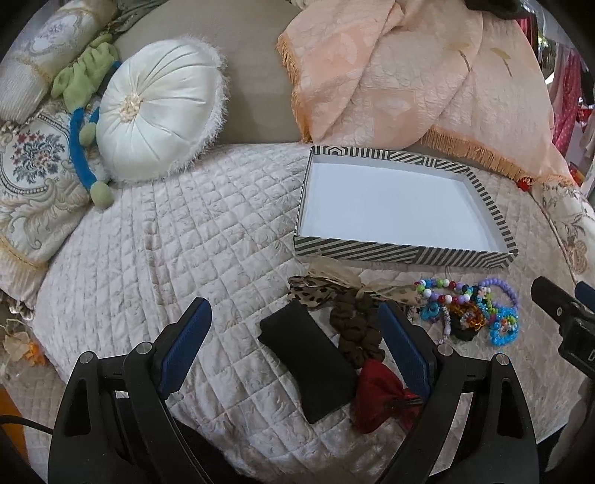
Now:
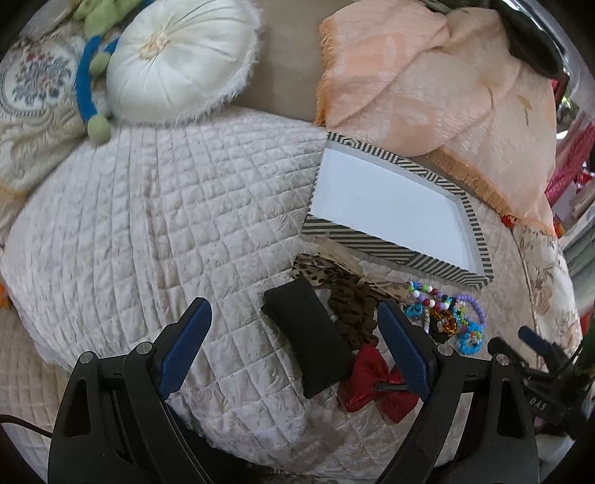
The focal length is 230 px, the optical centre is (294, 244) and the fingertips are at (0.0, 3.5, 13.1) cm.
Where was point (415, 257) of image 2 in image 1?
[421, 252]
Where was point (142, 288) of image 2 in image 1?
[151, 333]
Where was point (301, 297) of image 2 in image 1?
[295, 321]
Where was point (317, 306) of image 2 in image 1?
[312, 328]
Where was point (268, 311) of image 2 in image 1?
[264, 339]
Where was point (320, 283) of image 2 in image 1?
[319, 302]
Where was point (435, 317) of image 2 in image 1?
[456, 313]
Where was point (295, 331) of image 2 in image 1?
[291, 356]
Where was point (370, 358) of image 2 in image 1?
[378, 374]
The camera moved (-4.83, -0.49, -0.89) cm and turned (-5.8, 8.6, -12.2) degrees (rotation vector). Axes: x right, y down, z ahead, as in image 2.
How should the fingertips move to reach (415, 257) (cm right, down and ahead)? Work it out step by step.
In image 1: (421, 252)
Lens distortion: significant, but it mostly cancels in the depth
Without the rotation = (421, 252) rotated by (5.8, -8.6, 12.2) degrees = (377, 250)
Disparity in x = 377 − 415 = -38 px
Pixels from centre = 377 − 294 = 83 px
Depth = (focal length × move right − pixels from centre × move ahead) ÷ disparity = (230 × (-4.83) − 83 × (-0.89)) ÷ (-38) = (-1110.9 − (-73.87)) ÷ (-38) = -1037.03 ÷ (-38) = 27.3 cm
Right of the camera ≈ 15.9 cm
Down from the camera ≈ 1.8 cm
Offset = (right, down, depth) − fingertips = (15.9, 1.8, 27.3) − (0.0, 3.5, 13.1) = (15.9, -1.7, 14.2) cm
Between the fingers? no
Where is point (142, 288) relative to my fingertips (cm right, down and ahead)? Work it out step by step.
In image 1: (151, 333)
Lens distortion: too large to triangulate
Depth ≈ 20.0 cm
Right of the camera ≈ -16.0 cm
Down from the camera ≈ 4.7 cm
Offset = (right, down, depth) − fingertips = (-16.0, 4.7, 20.0) − (0.0, 3.5, 13.1) = (-16.0, 1.2, 6.9) cm
Between the fingers? no
